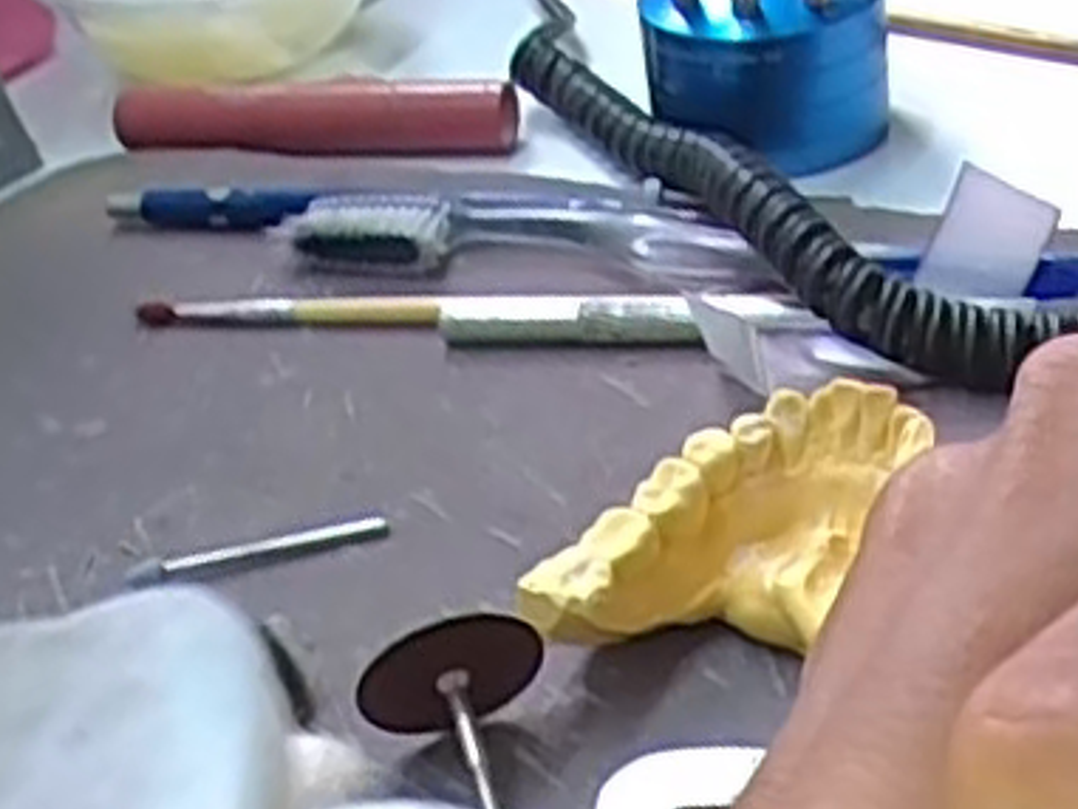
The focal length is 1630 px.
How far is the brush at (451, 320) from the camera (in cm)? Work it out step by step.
Edge pixels: (138, 320), (696, 320)
True span parallel to the image plane ≈ 11.3 cm
Span in pixels = 696 − 138 = 558 px
Depth = focal length × true span / span in pixels = 1630 × 11.3 / 558 = 33.0 cm
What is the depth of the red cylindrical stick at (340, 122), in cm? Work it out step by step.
Edge pixels: (112, 116), (520, 116)
True span parallel to the image plane ≈ 10.4 cm
Span in pixels = 520 − 112 = 408 px
Depth = focal length × true span / span in pixels = 1630 × 10.4 / 408 = 41.5 cm
